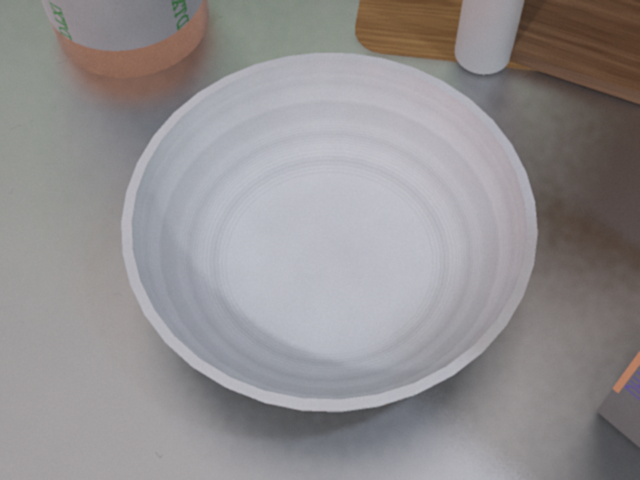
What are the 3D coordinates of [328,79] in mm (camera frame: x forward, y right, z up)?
(313, 3, 54)

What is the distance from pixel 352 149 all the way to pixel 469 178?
0.04 m

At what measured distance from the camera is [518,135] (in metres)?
0.33

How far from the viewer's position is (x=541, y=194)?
1.049 ft

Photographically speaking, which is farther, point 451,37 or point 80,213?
point 451,37

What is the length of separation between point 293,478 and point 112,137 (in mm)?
140

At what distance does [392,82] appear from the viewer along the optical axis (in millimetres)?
309

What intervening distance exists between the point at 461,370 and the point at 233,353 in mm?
70

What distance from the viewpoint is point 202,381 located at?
0.29 metres

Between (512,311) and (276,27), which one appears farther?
(276,27)

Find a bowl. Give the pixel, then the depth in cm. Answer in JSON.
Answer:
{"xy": [329, 231], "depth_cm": 30.9}

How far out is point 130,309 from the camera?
30.0 cm

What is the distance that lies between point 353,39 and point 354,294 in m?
0.11

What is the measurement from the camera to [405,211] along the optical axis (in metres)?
0.31

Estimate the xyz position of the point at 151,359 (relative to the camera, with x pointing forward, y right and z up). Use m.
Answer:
(0.292, -0.053, -0.037)

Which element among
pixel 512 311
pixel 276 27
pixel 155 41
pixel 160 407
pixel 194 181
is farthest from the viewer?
pixel 276 27

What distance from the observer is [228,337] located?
284 millimetres

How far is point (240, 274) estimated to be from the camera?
30.1 cm
